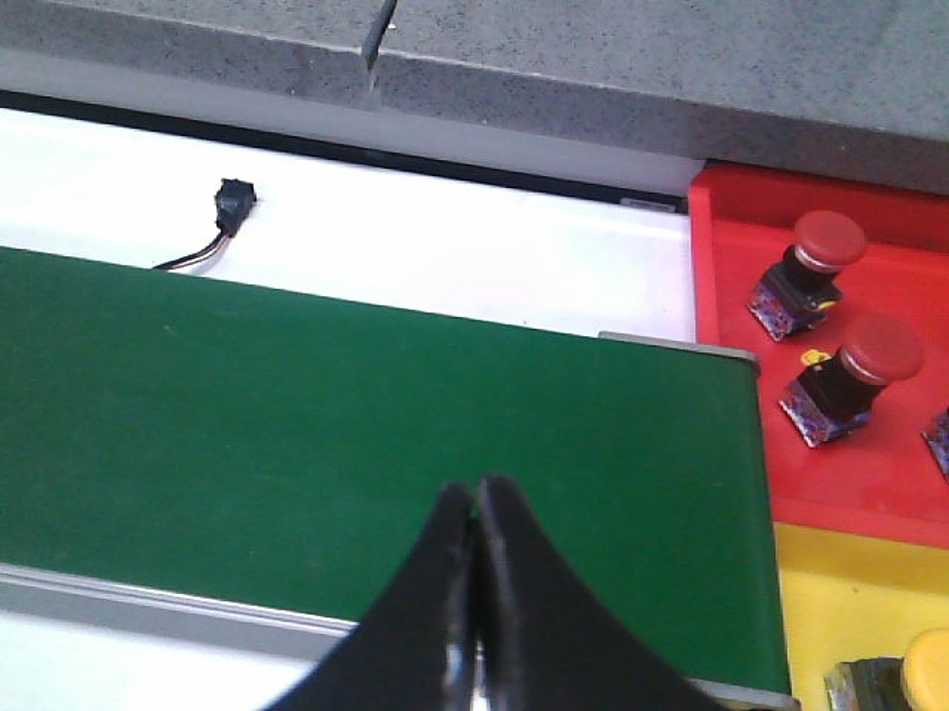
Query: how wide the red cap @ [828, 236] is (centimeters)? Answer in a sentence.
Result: To grasp the red cap @ [828, 236], the gripper must open about 3.5 cm.
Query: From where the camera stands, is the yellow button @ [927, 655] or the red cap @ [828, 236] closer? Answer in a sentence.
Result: Between the yellow button @ [927, 655] and the red cap @ [828, 236], the one closer to the camera is the yellow button.
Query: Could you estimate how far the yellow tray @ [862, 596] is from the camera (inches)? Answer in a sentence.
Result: In camera coordinates, the yellow tray @ [862, 596] has a depth of 14.0 in.
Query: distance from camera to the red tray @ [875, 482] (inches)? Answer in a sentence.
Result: From the lens, the red tray @ [875, 482] is about 15.4 in away.
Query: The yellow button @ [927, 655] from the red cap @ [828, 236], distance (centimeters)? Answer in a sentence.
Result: The yellow button @ [927, 655] and the red cap @ [828, 236] sit about 21.2 cm from each other.
